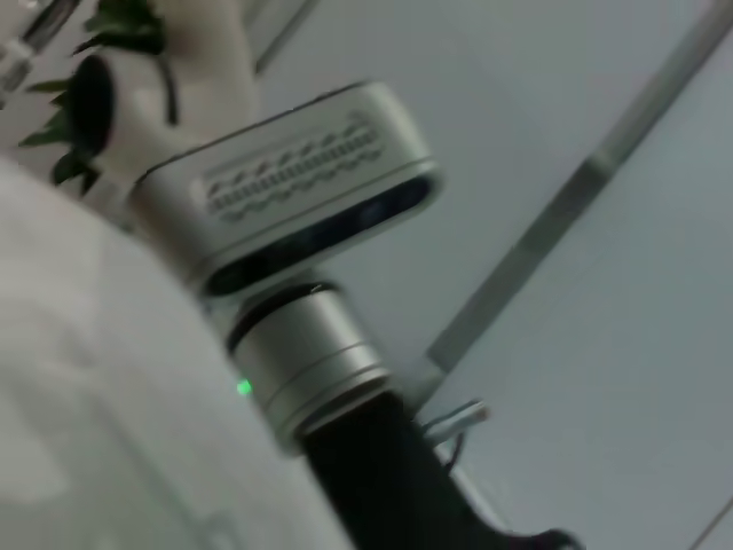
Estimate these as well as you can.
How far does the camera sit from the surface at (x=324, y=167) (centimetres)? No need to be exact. 20 cm
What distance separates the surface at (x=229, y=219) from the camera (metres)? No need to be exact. 0.19 m
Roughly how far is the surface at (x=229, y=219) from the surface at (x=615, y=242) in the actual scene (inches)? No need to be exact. 30 in
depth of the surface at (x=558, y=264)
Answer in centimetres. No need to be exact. 94 cm
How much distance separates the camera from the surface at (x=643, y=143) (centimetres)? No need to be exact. 93 cm
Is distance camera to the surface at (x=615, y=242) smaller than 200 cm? yes
